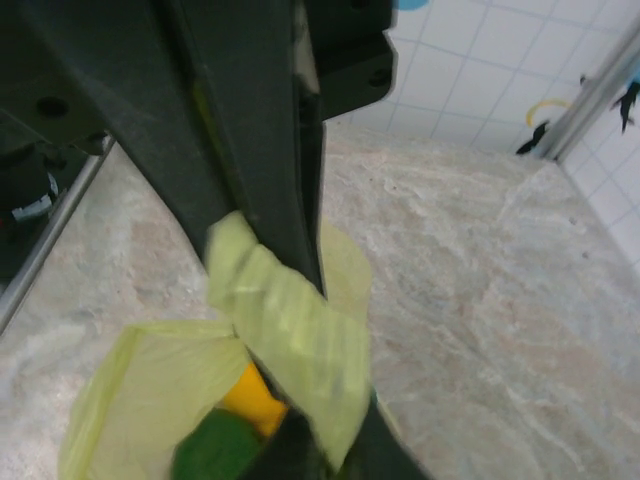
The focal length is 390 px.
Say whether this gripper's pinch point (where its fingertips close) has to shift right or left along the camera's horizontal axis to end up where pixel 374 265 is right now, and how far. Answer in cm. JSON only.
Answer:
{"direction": "right", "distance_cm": 5.6}

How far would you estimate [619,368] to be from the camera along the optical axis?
425mm

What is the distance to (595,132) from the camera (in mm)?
669

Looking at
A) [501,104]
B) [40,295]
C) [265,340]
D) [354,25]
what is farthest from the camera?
[501,104]

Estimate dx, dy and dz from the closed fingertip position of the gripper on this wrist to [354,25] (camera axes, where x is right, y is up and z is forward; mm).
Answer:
(6, 94, 13)

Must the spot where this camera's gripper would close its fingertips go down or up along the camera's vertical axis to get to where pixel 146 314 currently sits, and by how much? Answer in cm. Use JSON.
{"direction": "down", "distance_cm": 3.3}

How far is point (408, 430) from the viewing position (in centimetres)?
33.4

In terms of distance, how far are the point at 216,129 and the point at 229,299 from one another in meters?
0.03

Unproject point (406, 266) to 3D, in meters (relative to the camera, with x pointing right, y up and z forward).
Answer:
(0.097, -0.030, 0.460)

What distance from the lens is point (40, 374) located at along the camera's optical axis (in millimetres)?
304

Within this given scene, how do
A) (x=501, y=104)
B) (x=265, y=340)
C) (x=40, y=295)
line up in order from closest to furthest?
(x=265, y=340)
(x=40, y=295)
(x=501, y=104)

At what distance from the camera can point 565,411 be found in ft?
1.23

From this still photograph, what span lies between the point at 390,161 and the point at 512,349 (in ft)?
1.03

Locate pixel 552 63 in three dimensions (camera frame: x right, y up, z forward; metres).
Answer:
(0.372, 0.288, 0.629)

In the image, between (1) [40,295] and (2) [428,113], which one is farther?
(2) [428,113]

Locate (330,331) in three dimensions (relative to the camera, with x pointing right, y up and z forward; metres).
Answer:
(0.001, -0.015, 0.066)

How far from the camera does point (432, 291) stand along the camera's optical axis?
44.3 cm

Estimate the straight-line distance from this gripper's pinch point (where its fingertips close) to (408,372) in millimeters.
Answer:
300

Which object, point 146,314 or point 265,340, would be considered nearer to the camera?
point 265,340

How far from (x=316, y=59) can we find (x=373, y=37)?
18mm

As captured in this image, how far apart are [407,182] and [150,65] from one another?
532 millimetres

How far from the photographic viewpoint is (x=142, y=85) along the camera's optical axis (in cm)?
6.2

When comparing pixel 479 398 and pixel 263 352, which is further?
pixel 479 398

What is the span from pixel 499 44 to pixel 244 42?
674 mm

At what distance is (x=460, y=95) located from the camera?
669 mm

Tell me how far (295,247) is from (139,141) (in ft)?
0.10

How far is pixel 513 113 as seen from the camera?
697mm
